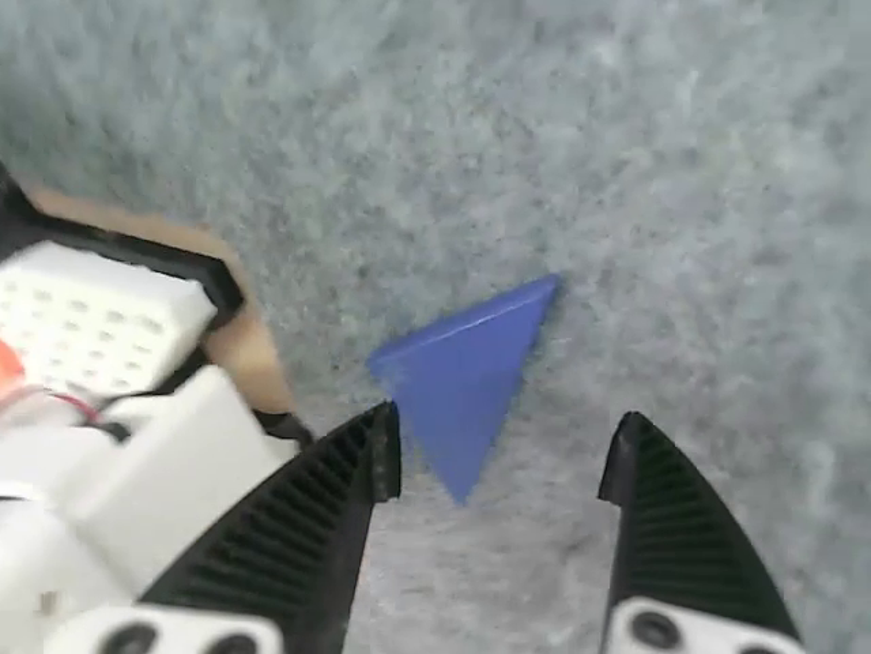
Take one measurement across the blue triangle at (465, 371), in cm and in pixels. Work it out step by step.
True size ~ 3.1 cm
Edge pixels: (394, 340), (514, 392)
Size in the image = sqrt((514 - 394)**2 + (392 - 340)**2) = 131 px
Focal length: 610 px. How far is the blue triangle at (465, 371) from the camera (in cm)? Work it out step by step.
Depth = focal length * true size / size in the image = 610 * 3.1 / 131 = 14.4 cm
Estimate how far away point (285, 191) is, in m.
0.139
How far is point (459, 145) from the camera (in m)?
0.123
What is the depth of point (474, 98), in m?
0.118
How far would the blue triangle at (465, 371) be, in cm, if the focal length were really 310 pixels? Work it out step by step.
Depth = focal length * true size / size in the image = 310 * 3.1 / 131 = 7.3 cm
